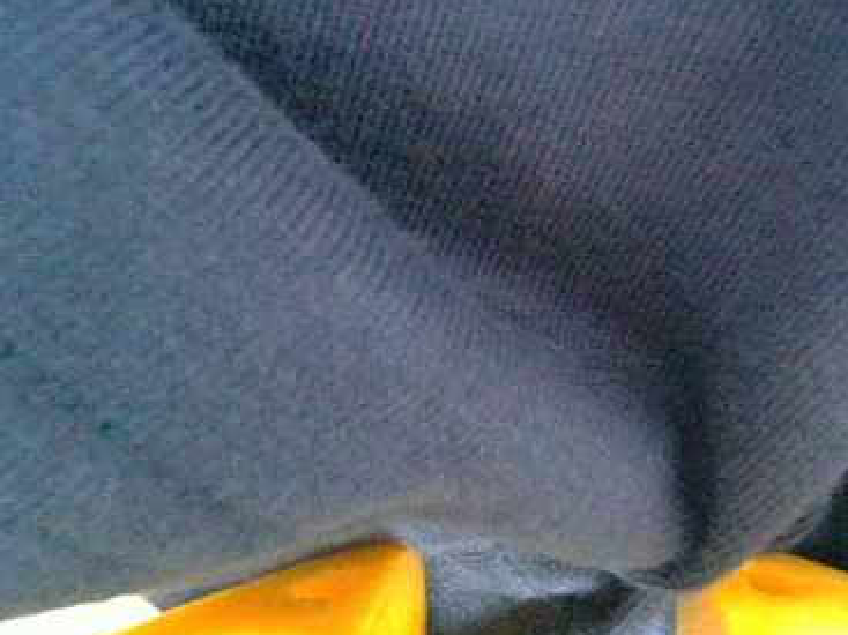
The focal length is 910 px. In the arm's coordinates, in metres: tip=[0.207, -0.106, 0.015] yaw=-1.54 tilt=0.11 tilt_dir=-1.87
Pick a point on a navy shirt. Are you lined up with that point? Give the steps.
Navy shirt: at (509, 148)
Going straight down, the gripper lands at: (549, 583)
Gap right in the picture ≈ -0.003 m
Gap up in the picture ≈ 0.048 m
Picture right, in the arm's axes = (cos(yaw), sin(yaw)) = (cos(-1.54), sin(-1.54)) = (0.031, -1.000)
Picture up, in the arm's axes = (-sin(yaw), cos(yaw)) = (1.000, 0.031)
Move = gap right · picture right + gap up · picture up = -0.003 · (0.031, -1.000) + 0.048 · (1.000, 0.031) = (0.048, 0.004) m
Target = tip + move = (0.207, -0.106) + (0.048, 0.004) = (0.255, -0.102) m
Distance to move = √(0.048² + 0.004²) = 0.048 m
Lined up (within 0.02 m)? 0.048 ≥ 0.02, so no
